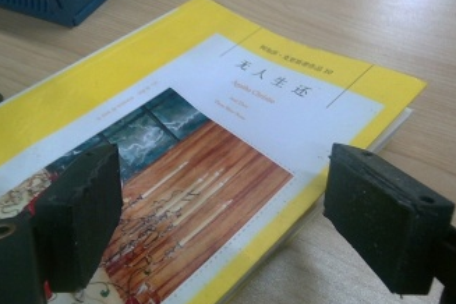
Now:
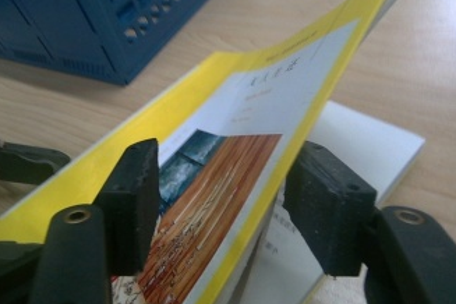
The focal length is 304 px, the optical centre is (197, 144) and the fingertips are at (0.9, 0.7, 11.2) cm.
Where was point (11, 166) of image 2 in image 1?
out of view
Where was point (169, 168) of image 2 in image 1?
[133, 124]
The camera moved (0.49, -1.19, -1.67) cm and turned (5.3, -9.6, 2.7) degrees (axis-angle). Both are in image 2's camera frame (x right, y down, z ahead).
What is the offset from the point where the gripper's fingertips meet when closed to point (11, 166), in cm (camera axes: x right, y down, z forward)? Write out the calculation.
In image 1: out of view, so can't triangulate
Depth ≈ 18.3 cm
Right of the camera = (x - centre x) × depth / focal length = (11 - 197) × 18.3 / 304 = -11.2 cm
Down from the camera = (y - centre y) × depth / focal length = (166 - 144) × 18.3 / 304 = 1.3 cm
From the fingertips = (right, down, depth) - fingertips = (-11.2, 1.3, 18.3) - (0.9, 0.7, 11.2) = (-12.1, 0.6, 7.1) cm
Would the fingertips close on that exact spot? no
